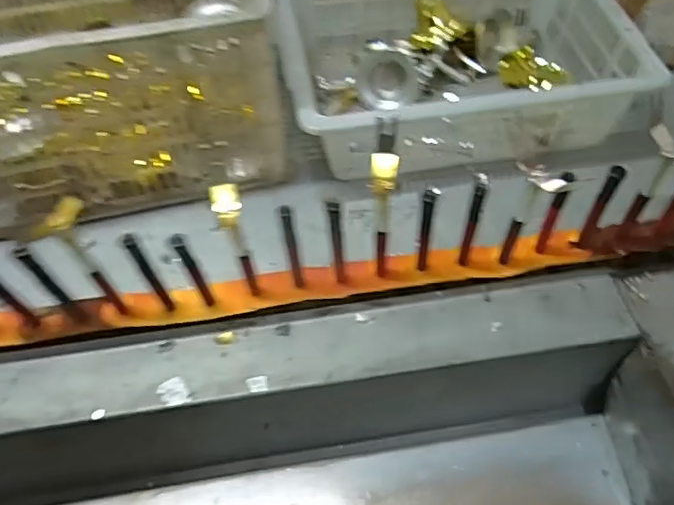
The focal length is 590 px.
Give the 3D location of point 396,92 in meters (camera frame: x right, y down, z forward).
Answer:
(0.098, -0.259, 0.965)

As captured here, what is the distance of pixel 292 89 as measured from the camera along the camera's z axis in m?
0.79

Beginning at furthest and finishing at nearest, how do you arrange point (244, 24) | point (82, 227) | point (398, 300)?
1. point (82, 227)
2. point (398, 300)
3. point (244, 24)

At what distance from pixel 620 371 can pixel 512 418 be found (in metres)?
0.16

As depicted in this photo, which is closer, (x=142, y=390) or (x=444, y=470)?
(x=142, y=390)

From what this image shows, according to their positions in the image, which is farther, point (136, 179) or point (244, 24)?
point (136, 179)

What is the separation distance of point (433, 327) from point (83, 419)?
0.41 meters

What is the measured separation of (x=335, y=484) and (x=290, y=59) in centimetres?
58.0

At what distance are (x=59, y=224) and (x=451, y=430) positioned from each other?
0.56 metres

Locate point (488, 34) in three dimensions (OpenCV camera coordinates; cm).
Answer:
(26.0, -37.2, 100.9)

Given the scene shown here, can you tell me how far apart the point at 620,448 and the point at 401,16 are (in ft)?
2.67

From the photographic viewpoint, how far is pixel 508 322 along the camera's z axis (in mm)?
715

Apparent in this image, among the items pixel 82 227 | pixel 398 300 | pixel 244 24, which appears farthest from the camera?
pixel 82 227

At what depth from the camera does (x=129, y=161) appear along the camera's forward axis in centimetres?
79.4

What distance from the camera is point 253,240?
0.88m

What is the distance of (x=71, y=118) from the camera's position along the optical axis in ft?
2.44

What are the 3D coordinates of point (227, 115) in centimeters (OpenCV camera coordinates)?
(-14.0, -17.7, 78.3)

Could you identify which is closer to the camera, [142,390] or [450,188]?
[142,390]

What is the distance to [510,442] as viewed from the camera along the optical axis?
808 millimetres

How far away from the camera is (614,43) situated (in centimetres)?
88.5

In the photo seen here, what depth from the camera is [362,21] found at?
110.5cm

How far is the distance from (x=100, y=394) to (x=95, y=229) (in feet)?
0.86

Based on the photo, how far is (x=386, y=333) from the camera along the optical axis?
718 millimetres
